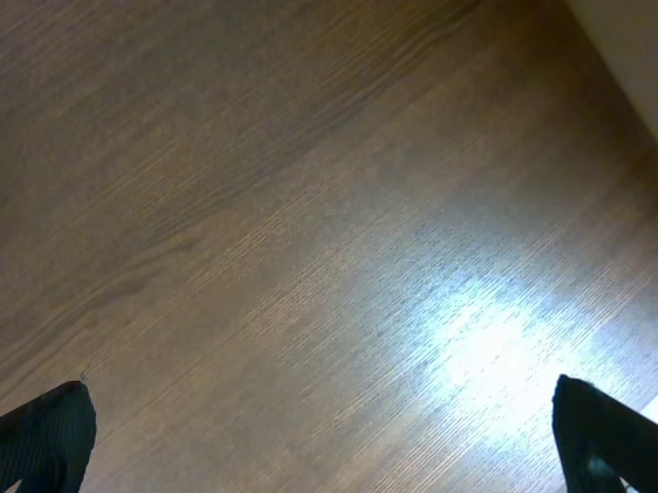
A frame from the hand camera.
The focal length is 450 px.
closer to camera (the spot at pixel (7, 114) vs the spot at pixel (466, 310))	The spot at pixel (7, 114)
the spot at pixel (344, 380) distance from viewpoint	37 cm
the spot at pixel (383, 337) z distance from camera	37 cm
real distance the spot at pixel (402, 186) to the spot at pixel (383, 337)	13 cm
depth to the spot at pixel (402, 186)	37 cm
